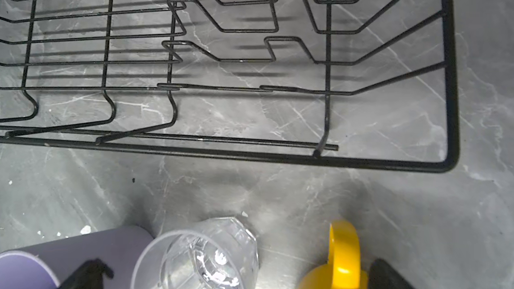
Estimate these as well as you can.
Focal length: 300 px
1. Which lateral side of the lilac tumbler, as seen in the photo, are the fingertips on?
right
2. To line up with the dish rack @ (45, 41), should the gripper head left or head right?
left
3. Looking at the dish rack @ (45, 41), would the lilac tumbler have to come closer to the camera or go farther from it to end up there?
farther
